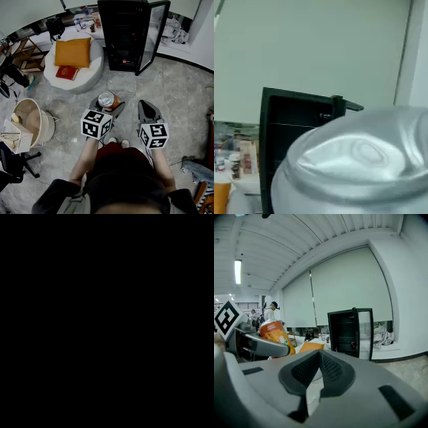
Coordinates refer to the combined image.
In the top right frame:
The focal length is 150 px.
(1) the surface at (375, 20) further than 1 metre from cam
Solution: yes
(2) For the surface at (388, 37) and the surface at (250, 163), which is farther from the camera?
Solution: the surface at (388, 37)
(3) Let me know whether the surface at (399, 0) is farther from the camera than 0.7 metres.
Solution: yes
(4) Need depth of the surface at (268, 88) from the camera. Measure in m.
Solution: 0.77 metres
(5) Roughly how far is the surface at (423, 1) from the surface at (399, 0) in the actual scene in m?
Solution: 0.26 metres
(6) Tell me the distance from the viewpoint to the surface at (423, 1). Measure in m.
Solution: 1.32 metres
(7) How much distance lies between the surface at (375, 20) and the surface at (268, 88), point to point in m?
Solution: 1.27 metres
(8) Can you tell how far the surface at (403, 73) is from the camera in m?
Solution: 1.42 metres
